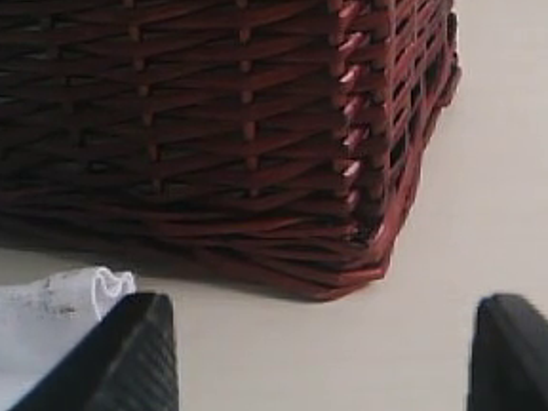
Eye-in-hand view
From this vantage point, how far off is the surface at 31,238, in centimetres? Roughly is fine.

46

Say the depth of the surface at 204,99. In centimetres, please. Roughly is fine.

38

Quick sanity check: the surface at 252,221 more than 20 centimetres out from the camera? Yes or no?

Yes

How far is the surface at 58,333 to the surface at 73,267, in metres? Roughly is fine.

0.05

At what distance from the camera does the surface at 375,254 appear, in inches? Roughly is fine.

16

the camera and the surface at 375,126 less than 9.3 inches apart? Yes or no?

No

